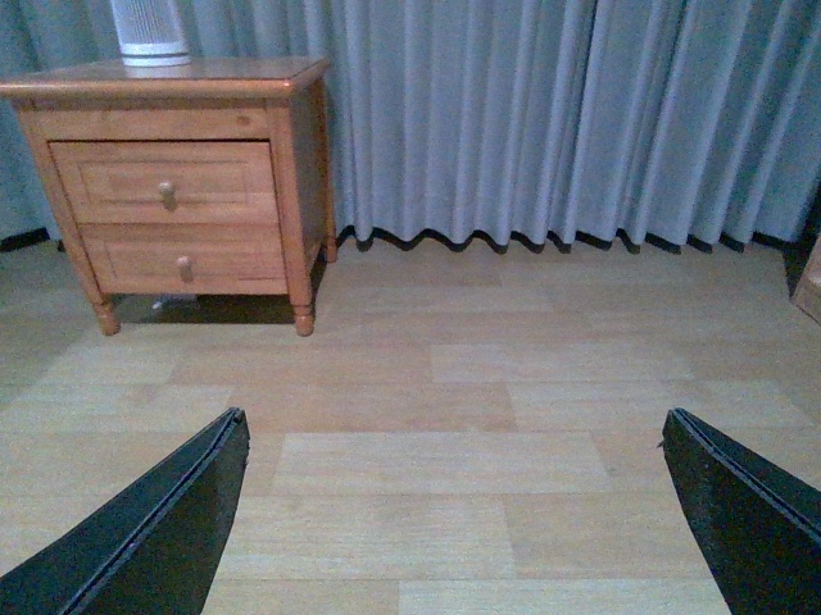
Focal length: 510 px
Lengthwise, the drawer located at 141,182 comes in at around 359 mm.
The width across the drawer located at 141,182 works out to 138 mm.
